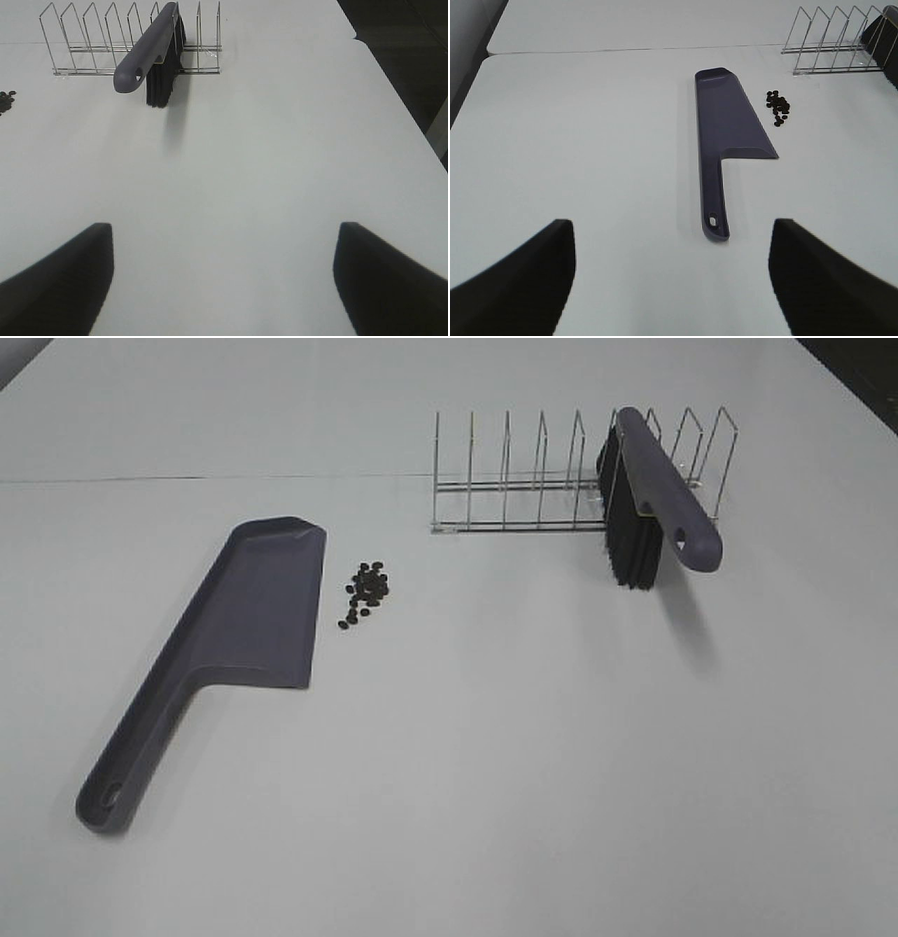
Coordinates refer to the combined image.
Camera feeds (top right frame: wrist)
Q: Should the hand be moved left or right to match up with the pan at x=730, y=133?
A: right
Q: how far ahead along the gripper direction is the pan at x=730, y=133
Use m. Digits only.
A: 0.373
